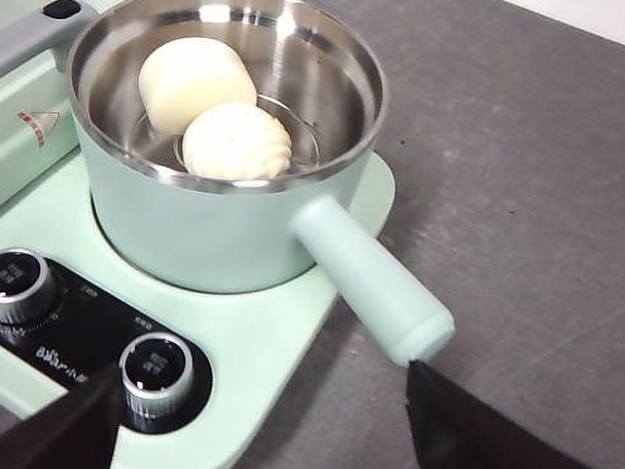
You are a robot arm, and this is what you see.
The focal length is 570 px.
Operator check: the smooth bun near (x=194, y=80) left or right of TCP?
Left
Operator check: the ribbed bun near (x=236, y=141) left or right of TCP?
Left
Moving forward 14 inches along where it's aimed, does the hand stay short of the ribbed bun near (x=236, y=141)? Answer yes or no.
No
